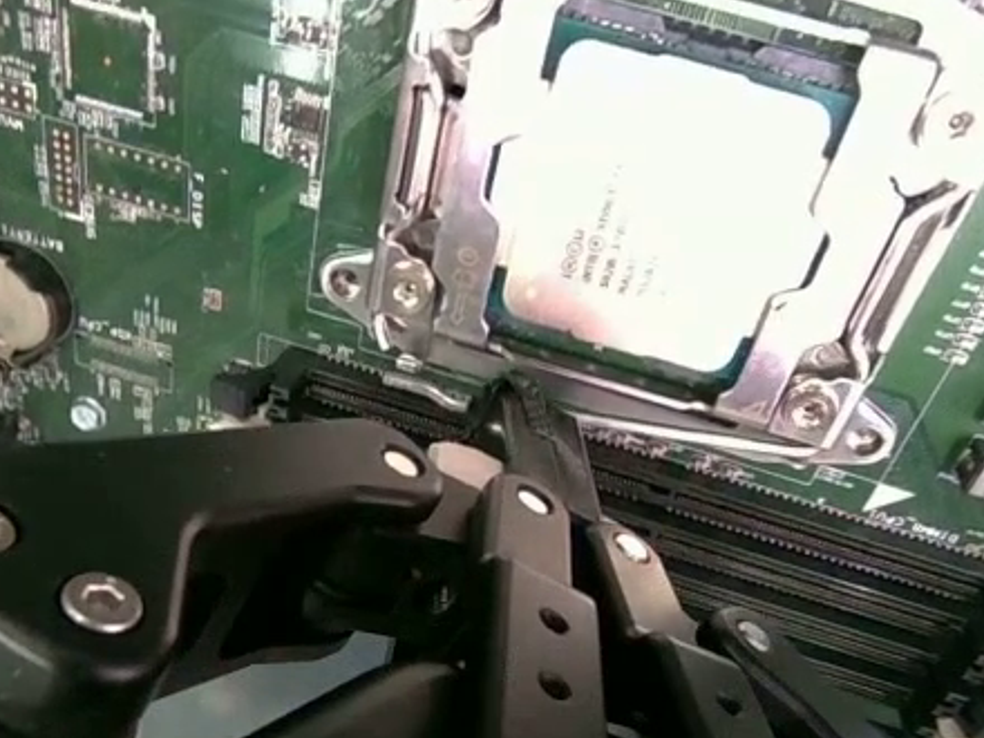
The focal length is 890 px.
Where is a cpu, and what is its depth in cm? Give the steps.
Location: (687, 188)
Edges: (509, 156), (809, 259)
Apparent size = sqrt((809 - 509)^2 + (259 - 156)^2) = 317 px
Real size: about 4.8 cm
Distance = focal length * real size / apparent size = 890 * 4.8 / 317 = 13.5 cm
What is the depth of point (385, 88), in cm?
13.9
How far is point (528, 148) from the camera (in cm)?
13.2
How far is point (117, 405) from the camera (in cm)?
18.8
